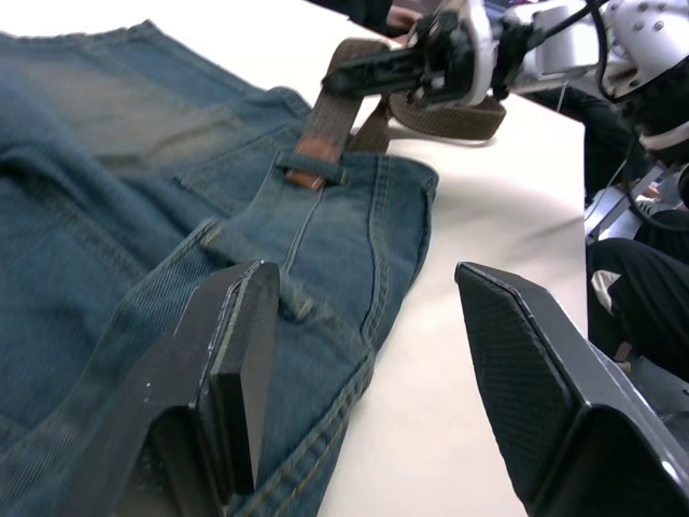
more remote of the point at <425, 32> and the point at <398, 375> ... the point at <425, 32>
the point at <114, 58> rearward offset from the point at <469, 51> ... 10.4cm
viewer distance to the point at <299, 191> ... 28.9cm
